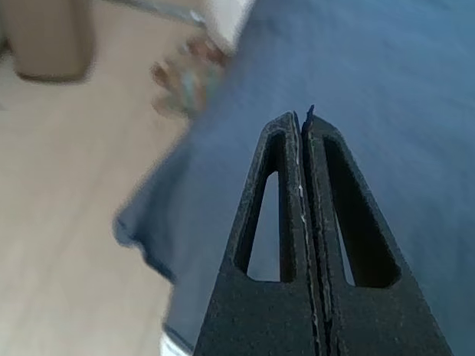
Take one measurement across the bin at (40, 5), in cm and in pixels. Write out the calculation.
Actual size ≈ 15.3 cm
Endpoints: (0, 10), (86, 0)
Size in pixels = sqrt((86 - 0)^2 + (10 - 0)^2) = 87 px
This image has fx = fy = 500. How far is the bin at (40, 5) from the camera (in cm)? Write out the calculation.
Distance = focal length * actual size / size in pixels = 500 * 15.3 / 87 = 87.9 cm
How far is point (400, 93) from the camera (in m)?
0.37
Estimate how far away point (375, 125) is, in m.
0.35
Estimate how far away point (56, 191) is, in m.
0.83
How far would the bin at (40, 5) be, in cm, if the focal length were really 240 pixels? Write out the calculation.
Distance = focal length * actual size / size in pixels = 240 * 15.3 / 87 = 42.2 cm
